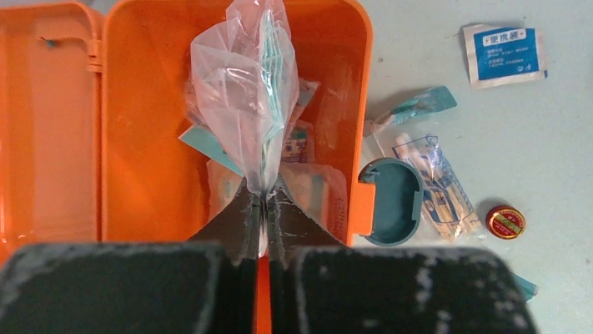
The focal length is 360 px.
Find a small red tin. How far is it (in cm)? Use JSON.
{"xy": [505, 217], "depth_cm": 27.3}
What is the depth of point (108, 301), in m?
0.031
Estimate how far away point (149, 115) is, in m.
0.262
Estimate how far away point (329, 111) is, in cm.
27.3
